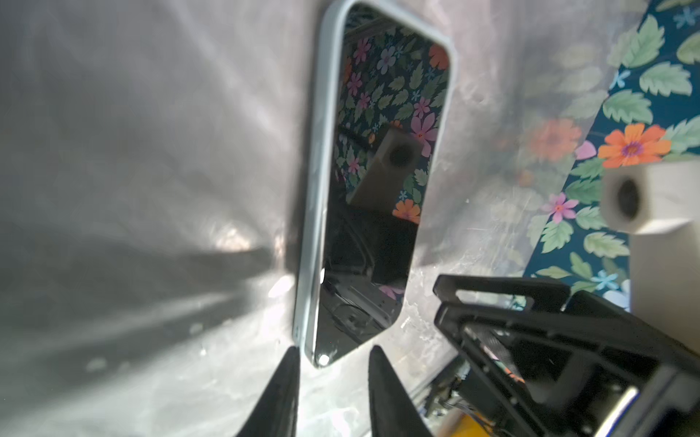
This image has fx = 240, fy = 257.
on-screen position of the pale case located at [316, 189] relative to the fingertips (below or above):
Above
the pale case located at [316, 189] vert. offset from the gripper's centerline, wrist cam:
Up 53 millimetres
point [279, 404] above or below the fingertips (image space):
Below
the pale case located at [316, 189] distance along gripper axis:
35 millimetres
